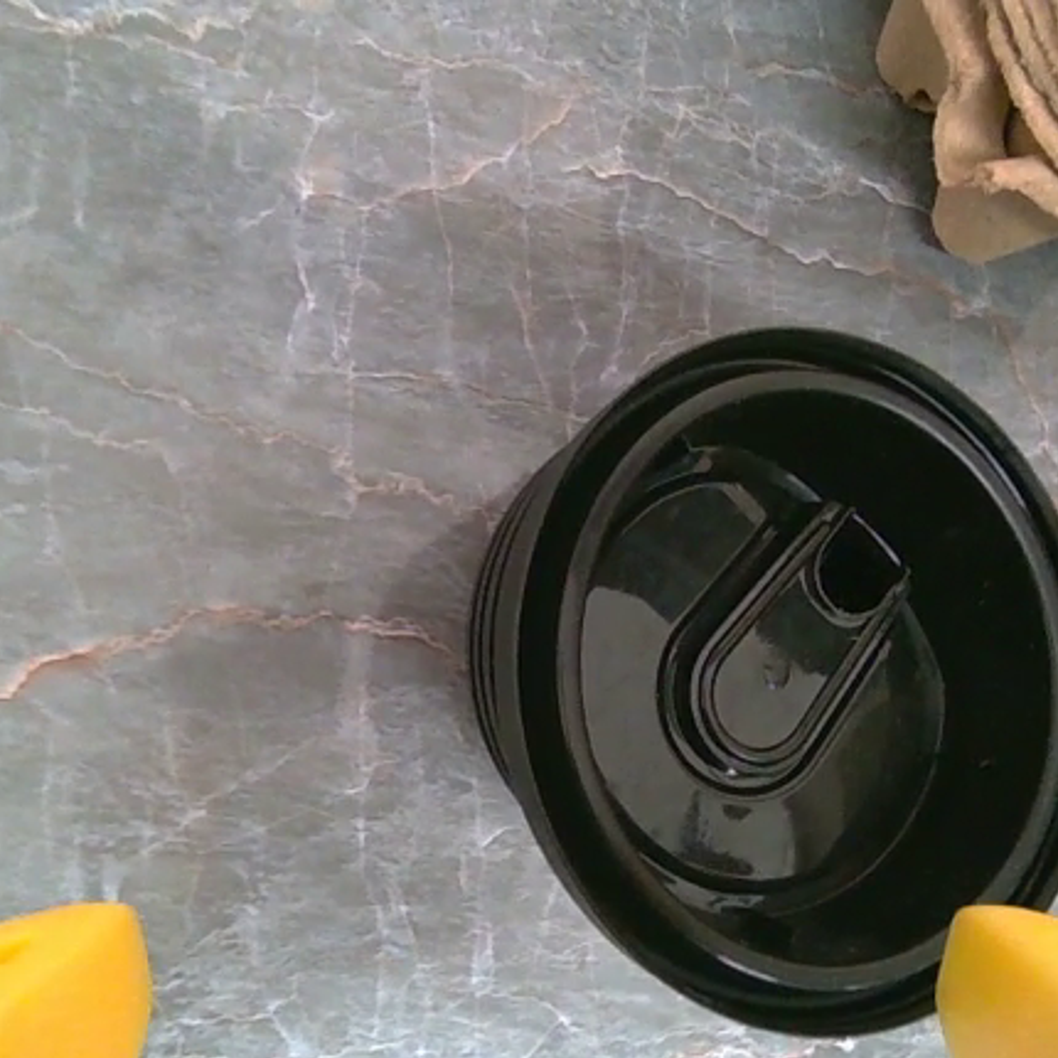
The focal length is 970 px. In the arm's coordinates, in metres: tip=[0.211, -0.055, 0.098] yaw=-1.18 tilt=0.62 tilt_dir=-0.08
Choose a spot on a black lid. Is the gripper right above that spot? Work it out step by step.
Black lid: at (800, 677)
Where the gripper would land: (399, 824)
Gap right in the picture ≈ 0.060 m
Gap up in the picture ≈ 0.026 m
Picture right, in the arm's axes = (cos(yaw), sin(yaw)) = (cos(-1.18), sin(-1.18)) = (0.381, -0.925)
Picture up, in the arm's axes = (-sin(yaw), cos(yaw)) = (0.925, 0.381)
Move = gap right · picture right + gap up · picture up = 0.060 · (0.381, -0.925) + 0.026 · (0.925, 0.381) = (0.047, -0.046) m
New position = tip + move = (0.211, -0.055) + (0.047, -0.046) = (0.258, -0.101) m
Length of the move = √(0.047² + (-0.046)²) = 0.066 m
Lined up (within 0.02 m)? 0.066 ≥ 0.02, so no
